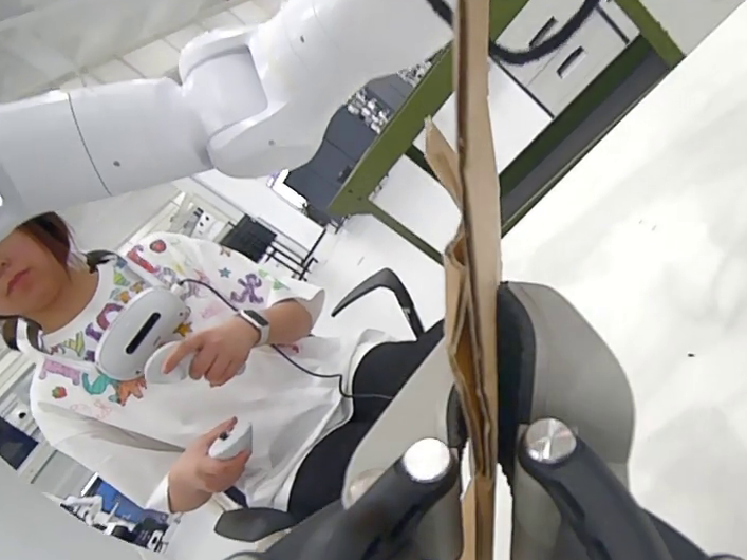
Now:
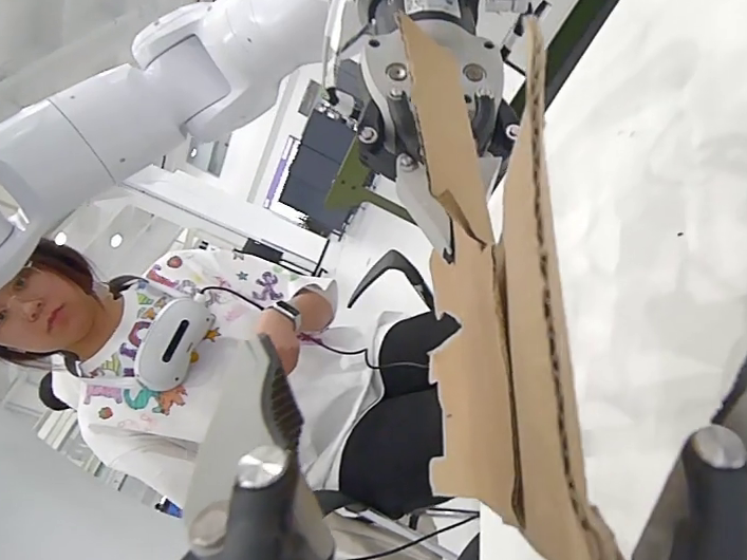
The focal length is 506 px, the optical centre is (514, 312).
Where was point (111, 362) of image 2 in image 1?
[74, 342]
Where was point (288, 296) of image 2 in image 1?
[268, 303]
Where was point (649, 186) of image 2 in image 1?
[662, 290]
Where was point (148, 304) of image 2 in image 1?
[123, 286]
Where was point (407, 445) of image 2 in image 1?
hidden
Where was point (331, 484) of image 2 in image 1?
[279, 503]
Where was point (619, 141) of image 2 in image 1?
[639, 230]
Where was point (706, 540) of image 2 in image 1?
on the gripper
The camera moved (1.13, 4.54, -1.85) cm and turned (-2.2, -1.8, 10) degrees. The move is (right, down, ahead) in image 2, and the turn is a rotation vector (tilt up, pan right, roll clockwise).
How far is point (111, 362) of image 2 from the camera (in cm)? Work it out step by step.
In image 1: (74, 342)
Lens distortion: too large to triangulate
Depth by eye ≈ 75.8 cm
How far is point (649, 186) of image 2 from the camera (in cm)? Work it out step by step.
In image 1: (662, 290)
Lens distortion: small
Without the rotation = (662, 290) rotated by (2.2, 1.8, -10) degrees = (672, 243)
Disparity in y = 243 - 186 = 57 px
Pixels from centre = 243 - 312 = -69 px
Depth = (focal length × move down - pixels from centre × move ahead) / disparity = (506 × 4.54 - (-69) × (-1.85)) / 57 = (2297.24 - 127.65) / 57 = 2169.59 / 57 = 38.1 cm
